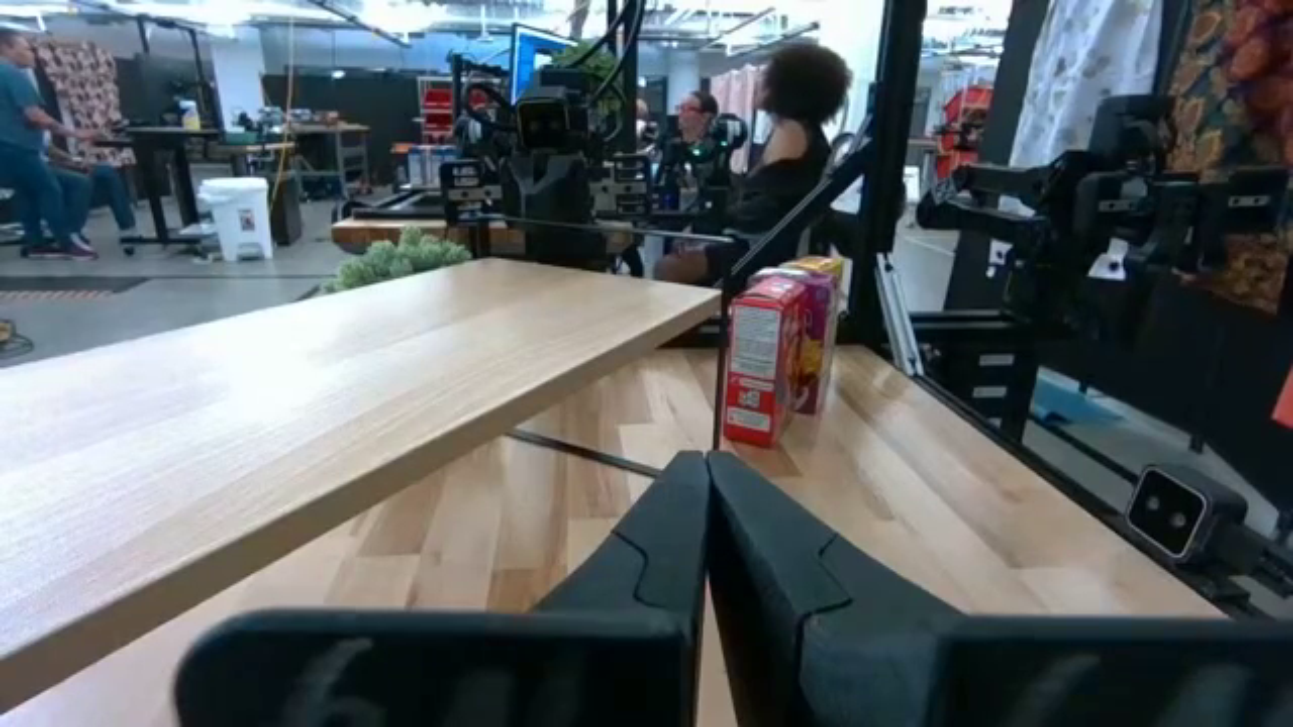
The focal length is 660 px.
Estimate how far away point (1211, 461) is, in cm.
219.1
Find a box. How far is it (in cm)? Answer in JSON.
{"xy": [760, 386], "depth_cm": 52.5}
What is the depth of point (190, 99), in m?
4.292
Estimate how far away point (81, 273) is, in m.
4.202
